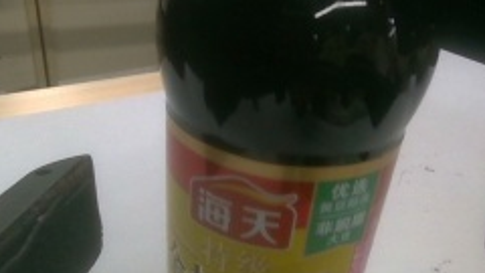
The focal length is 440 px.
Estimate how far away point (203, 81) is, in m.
0.085
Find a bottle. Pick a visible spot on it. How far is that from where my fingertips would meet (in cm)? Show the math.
Where the fingertips would meet: pixel (288, 170), depth ≈ 11.2 cm
Bottle: pixel (300, 51), depth ≈ 7.7 cm
Ahead = object depth − fingertip depth = 7.7 − 11.2 = -3.5 cm
Right of the fingertips ≈ -0.1 cm
Down from the fingertips ≈ -2.3 cm
Distance = √(ahead² + right² + down²) = √((-3.5)² + (-0.1)² + (-2.3)²) = 4.2 cm
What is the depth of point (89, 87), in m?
0.476
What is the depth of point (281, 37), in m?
0.077
